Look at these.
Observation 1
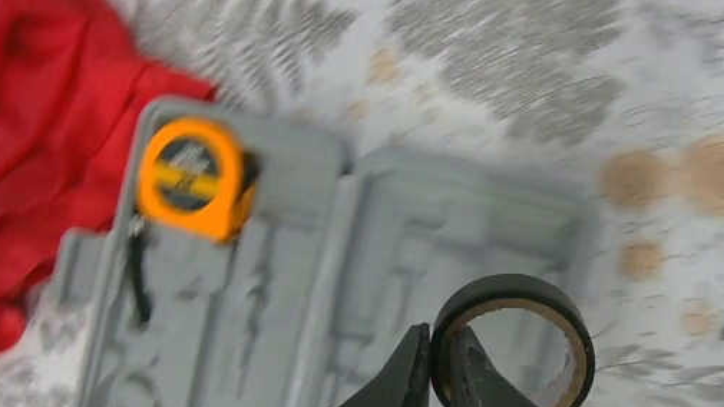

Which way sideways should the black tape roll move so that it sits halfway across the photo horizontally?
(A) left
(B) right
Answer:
A
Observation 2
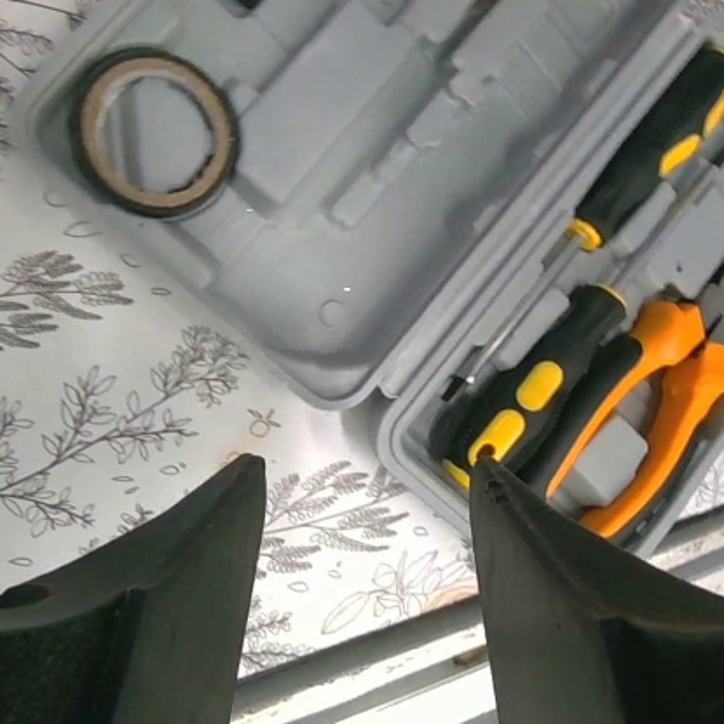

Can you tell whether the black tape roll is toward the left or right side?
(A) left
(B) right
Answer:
A
